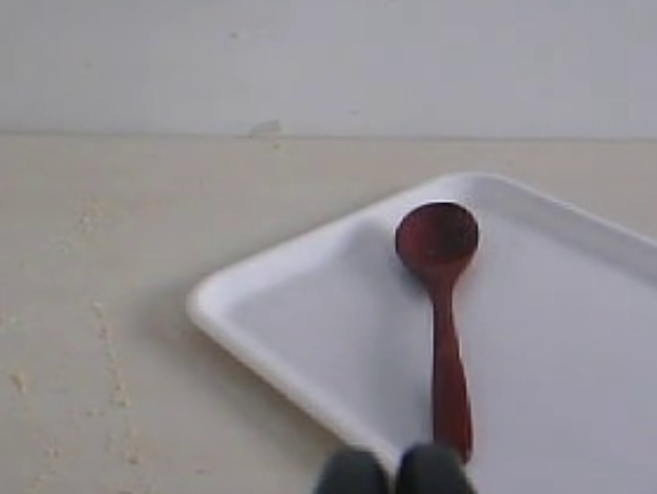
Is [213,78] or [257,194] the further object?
[213,78]

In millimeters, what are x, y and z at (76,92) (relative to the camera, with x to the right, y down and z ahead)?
(-158, -97, 741)

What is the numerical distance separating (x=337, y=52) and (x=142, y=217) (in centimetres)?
15.2

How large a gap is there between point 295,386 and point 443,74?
27.0cm

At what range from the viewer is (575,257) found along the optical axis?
55.6cm

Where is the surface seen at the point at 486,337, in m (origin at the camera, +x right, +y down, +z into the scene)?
(0.069, 0.040, 0.505)

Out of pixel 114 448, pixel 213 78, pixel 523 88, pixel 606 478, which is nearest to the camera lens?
pixel 606 478

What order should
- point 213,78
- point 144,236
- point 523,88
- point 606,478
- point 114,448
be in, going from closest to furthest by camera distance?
point 606,478
point 114,448
point 144,236
point 523,88
point 213,78

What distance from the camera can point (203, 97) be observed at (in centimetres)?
72.2

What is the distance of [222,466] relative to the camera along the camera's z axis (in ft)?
1.479

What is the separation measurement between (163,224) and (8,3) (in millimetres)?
192

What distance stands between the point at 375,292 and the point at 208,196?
0.152 m

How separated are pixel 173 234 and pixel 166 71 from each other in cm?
14.0

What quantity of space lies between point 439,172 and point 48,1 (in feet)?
0.855

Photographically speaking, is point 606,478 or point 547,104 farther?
point 547,104

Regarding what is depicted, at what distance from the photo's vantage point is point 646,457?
0.429 m

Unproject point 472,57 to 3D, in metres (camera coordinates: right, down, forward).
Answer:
(0.083, -0.110, 0.668)

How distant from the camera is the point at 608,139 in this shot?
676 millimetres

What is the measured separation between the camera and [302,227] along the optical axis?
61.6 centimetres

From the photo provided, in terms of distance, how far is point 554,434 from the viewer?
445 millimetres

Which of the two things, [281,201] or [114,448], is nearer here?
[114,448]

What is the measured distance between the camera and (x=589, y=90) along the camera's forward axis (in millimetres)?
662

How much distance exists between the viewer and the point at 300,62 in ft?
2.277
